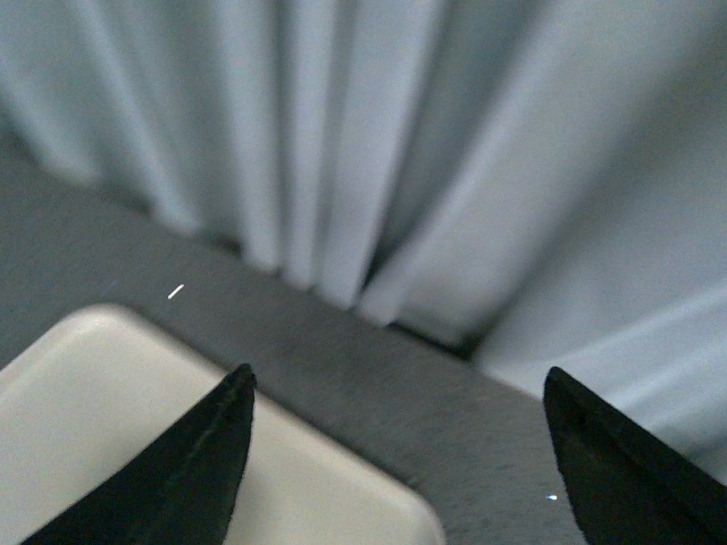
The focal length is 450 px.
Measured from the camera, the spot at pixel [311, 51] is 22.0 cm away.
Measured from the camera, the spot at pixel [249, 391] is 9.3 cm away.
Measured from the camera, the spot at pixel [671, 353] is 23.0 cm away.
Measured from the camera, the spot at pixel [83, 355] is 31.2 cm away.
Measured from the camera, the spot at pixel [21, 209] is 38.4 cm away.
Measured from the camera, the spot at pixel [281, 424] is 30.3 cm away.
